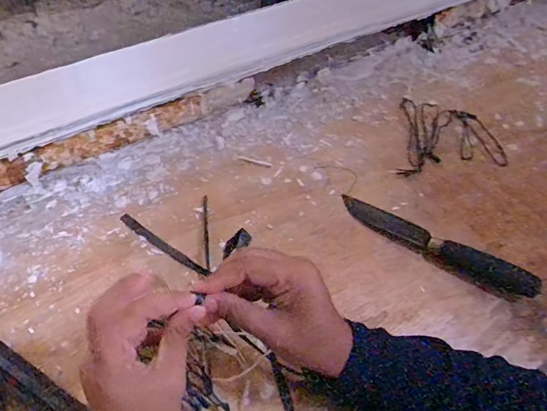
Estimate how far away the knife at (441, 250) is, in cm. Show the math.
Edge pixels: (346, 207), (541, 292)
Actual size parallel to the image plane ~ 23.7 cm
Apparent size = sqrt((541 - 346)**2 + (292 - 207)**2) = 213 px
Focal length ~ 450 px
Depth = focal length * actual size / apparent size = 450 * 23.7 / 213 = 50.1 cm
